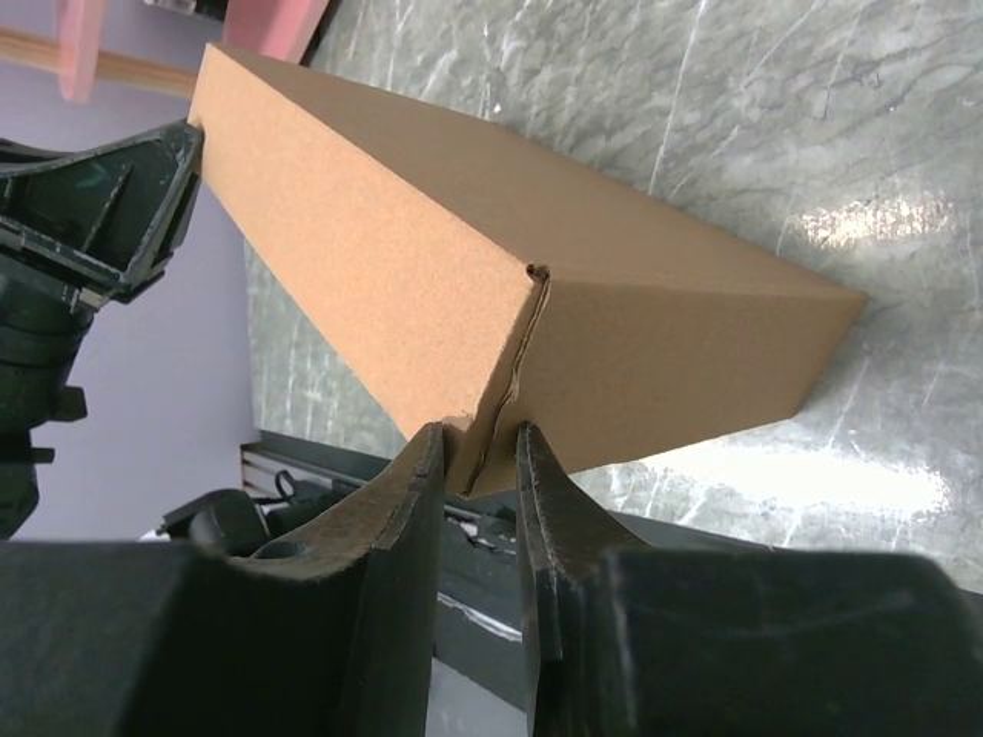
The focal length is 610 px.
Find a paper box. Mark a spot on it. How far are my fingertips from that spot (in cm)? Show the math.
Where the fingertips would meet: at (481, 440), depth: about 14.9 cm
Paper box: at (493, 283), depth: about 13.3 cm
Forward = object depth - fingertip depth = 13.3 - 14.9 = -1.6 cm
Right of the fingertips: about 0.3 cm
Down from the fingertips: about -3.7 cm
Straight-line distance = sqrt(forward^2 + right^2 + down^2) = sqrt((-1.6)^2 + 0.3^2 + (-3.7)^2) = 4.0 cm
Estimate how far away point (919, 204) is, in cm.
22.6
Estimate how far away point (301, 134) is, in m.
0.209
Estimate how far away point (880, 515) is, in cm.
24.1
